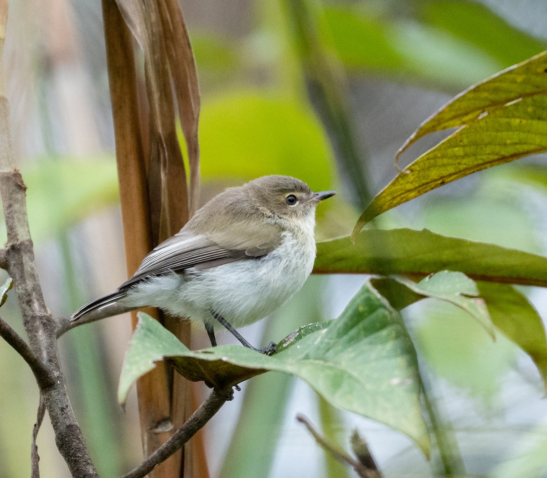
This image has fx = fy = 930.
> Checking: how far is the bird at column 228, row 260 from my camera right now?
12.7 inches
> what is distance of the spot at column 326, row 373 to the camera
7.5 inches
> I'd like to know the distance between the bird at column 228, row 260 and the spot at column 326, row 373.
5.4 inches
> What distance separates the spot at column 79, row 112 from the camera?
13.6 inches
> Calculate the distance from the spot at column 238, row 106 to the spot at column 79, row 112.
2.5 inches
> Work out how far the spot at column 238, row 106 is from the camera's viewpoint.
12.8 inches
> please estimate depth for the spot at column 357, row 356
7.6 inches
